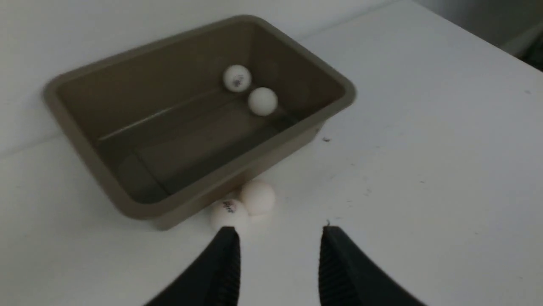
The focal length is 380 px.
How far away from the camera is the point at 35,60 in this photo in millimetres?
408

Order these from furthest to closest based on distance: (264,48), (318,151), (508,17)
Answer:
(508,17), (264,48), (318,151)

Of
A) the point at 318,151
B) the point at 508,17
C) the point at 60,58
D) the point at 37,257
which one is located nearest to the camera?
the point at 37,257

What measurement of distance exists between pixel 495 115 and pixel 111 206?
575 millimetres

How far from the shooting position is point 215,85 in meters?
0.571

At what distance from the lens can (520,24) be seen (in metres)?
1.636

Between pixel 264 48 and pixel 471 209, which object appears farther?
pixel 264 48

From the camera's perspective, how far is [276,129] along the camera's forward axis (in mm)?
536

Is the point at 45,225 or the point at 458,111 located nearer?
the point at 45,225

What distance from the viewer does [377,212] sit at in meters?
0.464

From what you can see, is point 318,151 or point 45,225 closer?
point 45,225

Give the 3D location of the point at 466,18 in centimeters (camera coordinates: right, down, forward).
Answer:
(58.7, -42.5, 117.4)

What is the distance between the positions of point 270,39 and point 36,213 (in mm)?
366

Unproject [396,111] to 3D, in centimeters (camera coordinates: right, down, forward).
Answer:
(18.9, -7.2, 59.1)

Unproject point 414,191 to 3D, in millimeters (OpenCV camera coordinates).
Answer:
(180, 43, 491)

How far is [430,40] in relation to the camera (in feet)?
2.439

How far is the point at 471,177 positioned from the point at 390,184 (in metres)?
0.118

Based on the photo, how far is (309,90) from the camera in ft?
1.706

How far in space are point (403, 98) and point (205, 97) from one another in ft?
1.019

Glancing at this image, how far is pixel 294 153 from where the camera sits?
1.674 feet

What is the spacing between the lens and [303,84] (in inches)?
20.64

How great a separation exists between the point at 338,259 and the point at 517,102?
68.0 centimetres

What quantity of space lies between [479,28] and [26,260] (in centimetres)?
144.2
